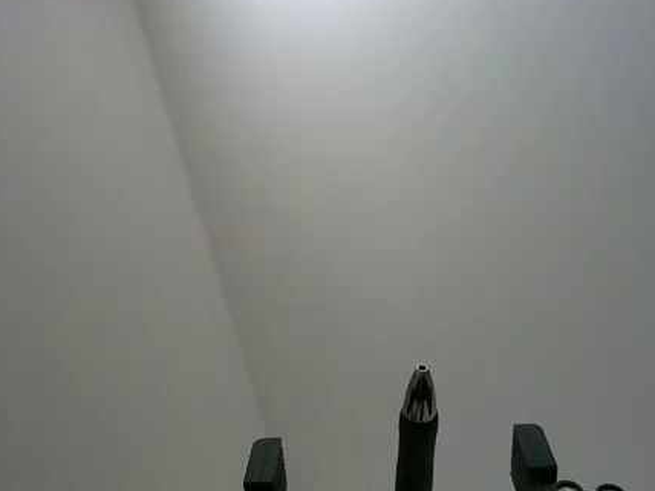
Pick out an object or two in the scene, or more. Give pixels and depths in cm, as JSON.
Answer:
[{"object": "pen", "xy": [418, 465], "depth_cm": 17.4}]

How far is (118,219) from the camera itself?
2.628 ft

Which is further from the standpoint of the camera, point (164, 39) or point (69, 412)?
point (164, 39)

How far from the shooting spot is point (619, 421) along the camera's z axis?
0.53m

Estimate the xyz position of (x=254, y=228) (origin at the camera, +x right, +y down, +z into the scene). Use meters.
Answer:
(-0.103, -0.023, 0.890)

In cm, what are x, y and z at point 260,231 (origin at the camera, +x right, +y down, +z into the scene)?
(-9.4, -1.9, 88.1)

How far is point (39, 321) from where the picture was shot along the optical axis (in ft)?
2.35

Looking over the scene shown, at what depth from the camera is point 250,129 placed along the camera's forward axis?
0.84 meters

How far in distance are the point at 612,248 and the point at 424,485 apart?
0.40 metres

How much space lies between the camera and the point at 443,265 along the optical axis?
2.129ft

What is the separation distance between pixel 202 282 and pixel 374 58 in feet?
1.34

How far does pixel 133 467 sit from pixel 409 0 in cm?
63.6

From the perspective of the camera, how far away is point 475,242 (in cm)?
61.2

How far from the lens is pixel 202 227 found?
0.90 m

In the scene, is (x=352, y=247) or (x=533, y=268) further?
(x=352, y=247)

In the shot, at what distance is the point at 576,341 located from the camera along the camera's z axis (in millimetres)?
550

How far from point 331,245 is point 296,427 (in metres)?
0.33

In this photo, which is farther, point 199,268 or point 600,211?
point 199,268
